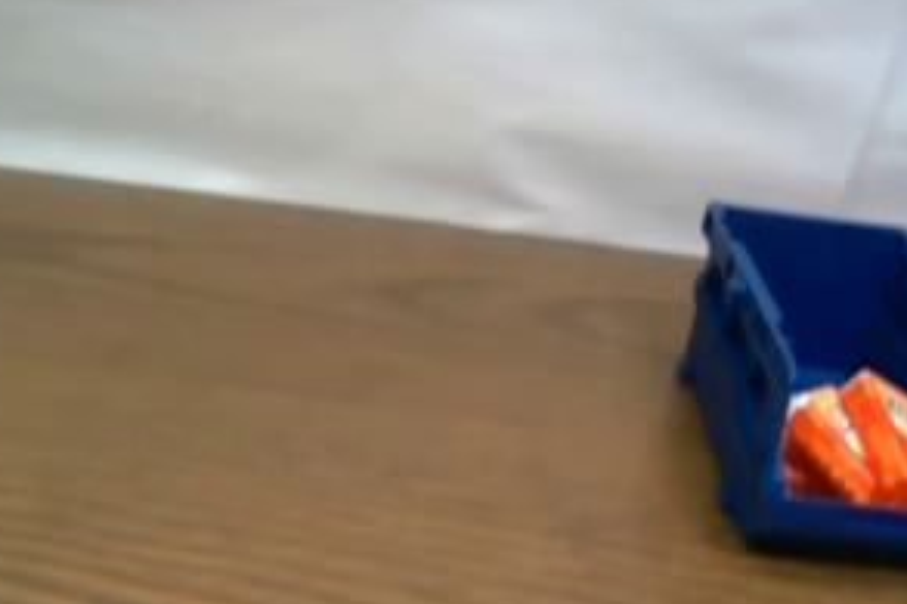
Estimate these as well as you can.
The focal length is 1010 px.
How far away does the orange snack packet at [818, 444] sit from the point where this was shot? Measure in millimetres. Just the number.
391

